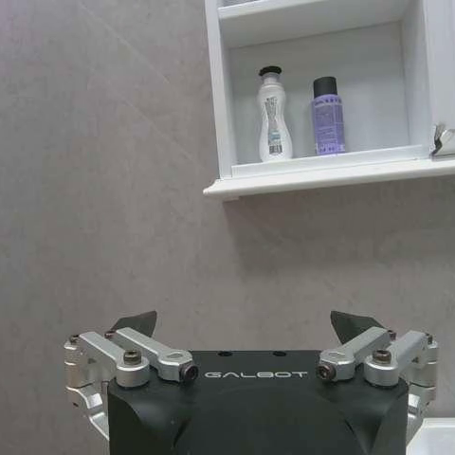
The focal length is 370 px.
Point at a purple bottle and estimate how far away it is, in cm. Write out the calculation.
Pixel: (328, 116)
Edge pixels: (313, 116), (343, 114)
Apparent size = √((343 − 313)² + (116 − 114)²) = 30 px
Physical size ≈ 4.2 cm
Distance from the camera = focal length × physical size ÷ apparent size = 370 × 4.2 ÷ 30 = 51.8 cm
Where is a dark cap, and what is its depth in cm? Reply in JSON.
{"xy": [325, 85], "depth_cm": 54.3}
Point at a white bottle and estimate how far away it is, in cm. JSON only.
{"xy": [275, 141], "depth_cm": 55.0}
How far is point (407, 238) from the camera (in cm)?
58.1
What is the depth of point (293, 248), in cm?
61.5
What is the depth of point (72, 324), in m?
0.700
